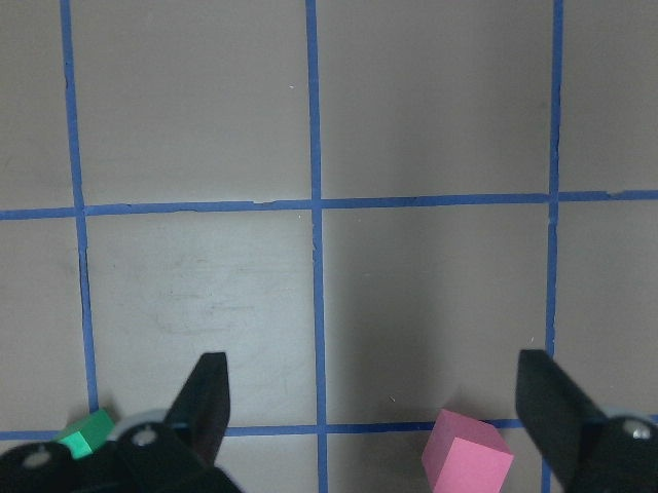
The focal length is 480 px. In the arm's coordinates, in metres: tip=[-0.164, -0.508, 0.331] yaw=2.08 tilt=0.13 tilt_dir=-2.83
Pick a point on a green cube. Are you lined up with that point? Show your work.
Green cube: at (83, 435)
Spot straight below the gripper: (348, 258)
Error right in the picture ≈ -0.253 m
Error up in the picture ≈ -0.161 m
Picture right, in the arm's axes = (cos(yaw), sin(yaw)) = (cos(2.08), sin(2.08)) = (-0.487, 0.873)
Picture up, in the arm's axes = (-sin(yaw), cos(yaw)) = (-0.873, -0.487)
Move = error right × picture right + error up × picture up = -0.253 × (-0.487, 0.873) + (-0.161) × (-0.873, -0.487) = (0.264, -0.142) m
Goal = tip + move = (-0.164, -0.508) + (0.264, -0.142) = (0.100, -0.650) m
Length of the move = √(0.264² + (-0.142)²) = 0.300 m
Lined up (within 0.02 m)? 0.300 ≥ 0.02, so no
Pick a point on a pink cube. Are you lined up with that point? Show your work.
Pink cube: at (467, 456)
Spot straight below the gripper: (348, 258)
Error right in the picture ≈ 0.107 m
Error up in the picture ≈ -0.179 m
Picture right, in the arm's axes = (cos(yaw), sin(yaw)) = (cos(2.08), sin(2.08)) = (-0.487, 0.873)
Picture up, in the arm's axes = (-sin(yaw), cos(yaw)) = (-0.873, -0.487)
Move = error right × picture right + error up × picture up = 0.107 × (-0.487, 0.873) + (-0.179) × (-0.873, -0.487) = (0.104, 0.181) m
Goal = tip + move = (-0.164, -0.508) + (0.104, 0.181) = (-0.060, -0.327) m
Length of the move = √(0.104² + 0.181²) = 0.209 m
Lined up (within 0.02 m)? 0.209 ≥ 0.02, so no
